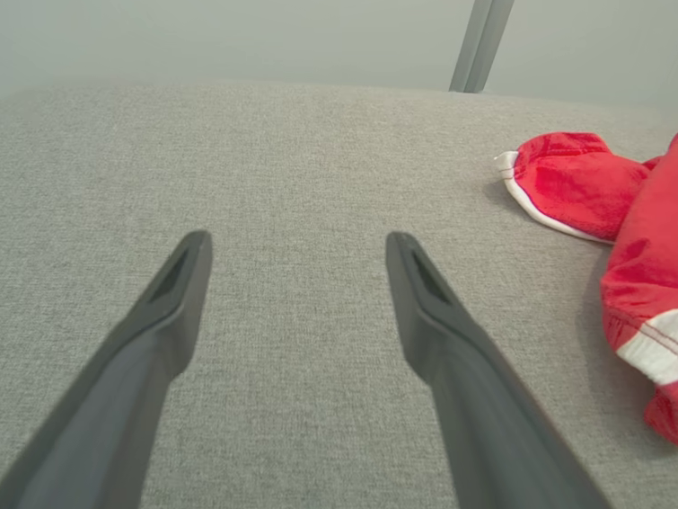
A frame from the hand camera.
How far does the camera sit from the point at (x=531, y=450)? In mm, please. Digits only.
63
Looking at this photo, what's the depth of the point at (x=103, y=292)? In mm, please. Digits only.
210
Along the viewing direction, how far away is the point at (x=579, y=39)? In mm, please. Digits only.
794
